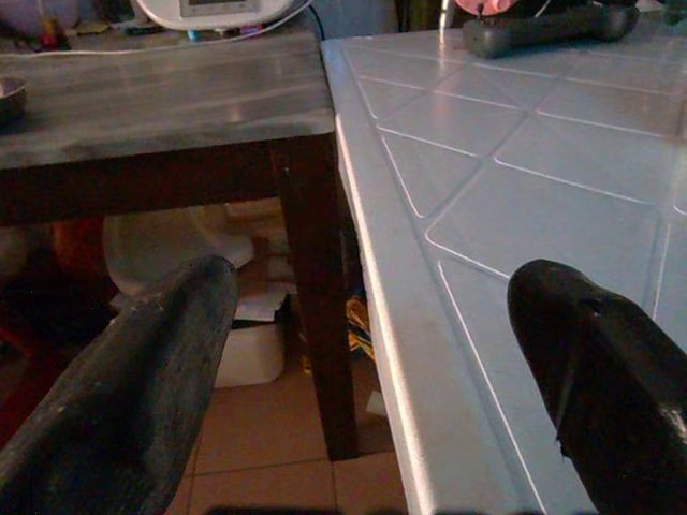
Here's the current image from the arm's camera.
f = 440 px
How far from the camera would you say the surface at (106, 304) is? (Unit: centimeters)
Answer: 108.1cm
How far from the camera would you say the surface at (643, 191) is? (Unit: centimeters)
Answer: 24.7cm
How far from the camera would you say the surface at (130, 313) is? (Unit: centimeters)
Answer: 7.1cm
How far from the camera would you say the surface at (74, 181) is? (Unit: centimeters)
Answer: 39.6cm
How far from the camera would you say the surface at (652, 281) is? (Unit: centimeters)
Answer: 19.0cm
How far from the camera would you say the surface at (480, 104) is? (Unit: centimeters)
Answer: 37.5cm
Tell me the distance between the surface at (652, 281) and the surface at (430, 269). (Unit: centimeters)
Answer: 9.6cm
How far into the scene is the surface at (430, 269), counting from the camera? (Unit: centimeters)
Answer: 20.5cm
